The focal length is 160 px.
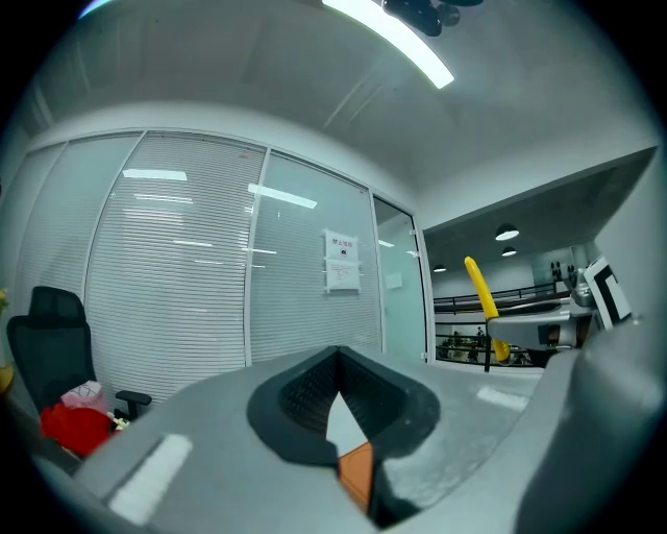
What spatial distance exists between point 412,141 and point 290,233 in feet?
7.51

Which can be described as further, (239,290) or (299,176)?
(299,176)

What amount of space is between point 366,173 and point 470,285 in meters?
4.83

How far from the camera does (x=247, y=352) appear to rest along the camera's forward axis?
2.416 feet

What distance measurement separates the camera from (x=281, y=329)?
35.01 inches

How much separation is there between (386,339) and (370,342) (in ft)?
0.54

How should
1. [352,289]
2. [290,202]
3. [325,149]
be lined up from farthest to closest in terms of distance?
[325,149], [352,289], [290,202]

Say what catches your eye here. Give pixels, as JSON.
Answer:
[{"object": "box", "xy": [356, 472]}]

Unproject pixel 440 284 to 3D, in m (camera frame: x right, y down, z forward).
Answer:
(3.639, 0.501, 4.858)

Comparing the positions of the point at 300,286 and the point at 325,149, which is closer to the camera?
the point at 300,286

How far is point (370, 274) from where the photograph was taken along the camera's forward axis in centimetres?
134.4

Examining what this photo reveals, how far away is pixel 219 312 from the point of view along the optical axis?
0.72m

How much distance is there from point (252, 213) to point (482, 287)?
109.5 cm

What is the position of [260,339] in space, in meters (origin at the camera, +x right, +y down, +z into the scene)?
(-0.432, 0.401, 0.811)

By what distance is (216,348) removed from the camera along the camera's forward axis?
67.0cm

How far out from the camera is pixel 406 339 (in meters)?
1.57

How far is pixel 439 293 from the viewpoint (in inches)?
191.60

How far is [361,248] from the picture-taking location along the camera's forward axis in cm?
134.0
